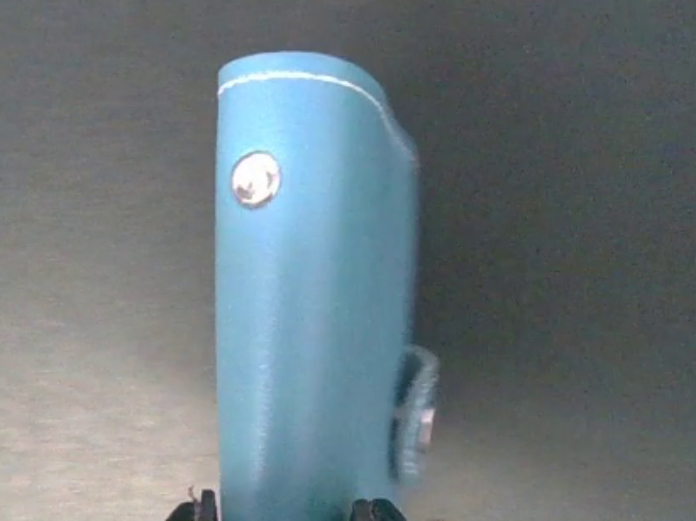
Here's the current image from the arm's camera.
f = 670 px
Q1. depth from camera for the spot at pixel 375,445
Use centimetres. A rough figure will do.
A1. 11

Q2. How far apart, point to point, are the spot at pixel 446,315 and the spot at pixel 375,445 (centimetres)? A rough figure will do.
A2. 5

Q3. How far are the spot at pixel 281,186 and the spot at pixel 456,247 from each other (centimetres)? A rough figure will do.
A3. 8

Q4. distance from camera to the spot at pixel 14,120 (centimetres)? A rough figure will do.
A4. 15

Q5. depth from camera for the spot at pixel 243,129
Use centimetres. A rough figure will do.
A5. 9

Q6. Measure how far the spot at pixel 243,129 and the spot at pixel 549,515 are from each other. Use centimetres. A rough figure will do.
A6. 12

